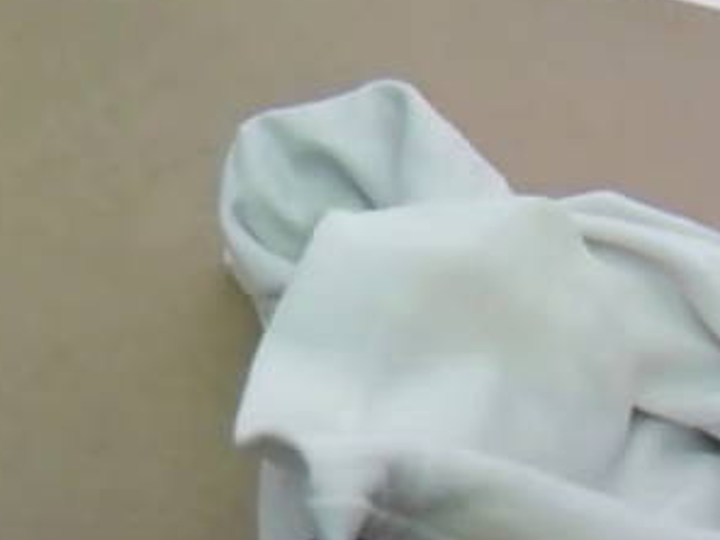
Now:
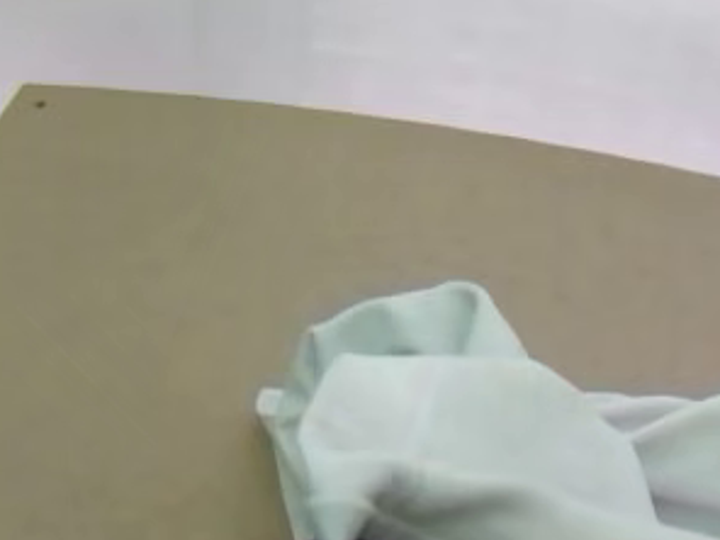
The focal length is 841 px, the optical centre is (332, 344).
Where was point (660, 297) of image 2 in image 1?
[675, 138]
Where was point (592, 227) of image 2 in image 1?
[599, 60]
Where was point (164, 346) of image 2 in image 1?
[131, 196]
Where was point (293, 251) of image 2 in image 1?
[272, 86]
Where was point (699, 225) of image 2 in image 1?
[713, 62]
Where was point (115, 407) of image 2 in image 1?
[78, 267]
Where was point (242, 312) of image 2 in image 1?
[216, 154]
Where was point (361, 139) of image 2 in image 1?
out of view
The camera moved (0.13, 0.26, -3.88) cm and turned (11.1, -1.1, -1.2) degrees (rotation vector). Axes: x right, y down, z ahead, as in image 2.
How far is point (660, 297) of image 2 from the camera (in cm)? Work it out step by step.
In image 1: (675, 138)
Lens distortion: too large to triangulate
Estimated depth ≈ 44.5 cm
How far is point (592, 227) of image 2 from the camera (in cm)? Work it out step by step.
In image 1: (599, 60)
Lens distortion: too large to triangulate
Estimated depth ≈ 48.3 cm
